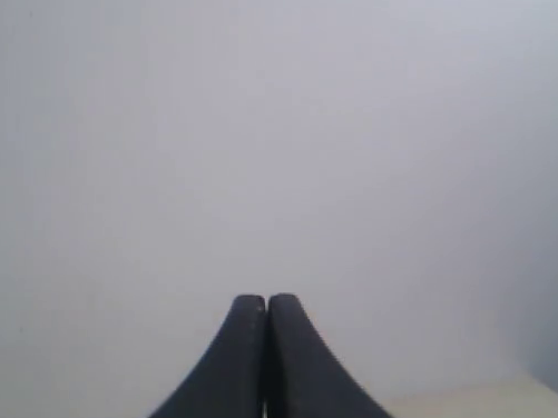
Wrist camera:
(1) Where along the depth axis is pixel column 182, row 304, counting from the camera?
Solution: That's 62.9 centimetres.
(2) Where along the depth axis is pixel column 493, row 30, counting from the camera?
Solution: That's 62.5 centimetres.
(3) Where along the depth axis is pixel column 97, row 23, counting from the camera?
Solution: That's 54.4 centimetres.
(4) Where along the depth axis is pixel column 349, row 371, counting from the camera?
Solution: That's 68.1 centimetres.
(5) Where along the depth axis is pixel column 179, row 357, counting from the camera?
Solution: That's 64.0 centimetres.
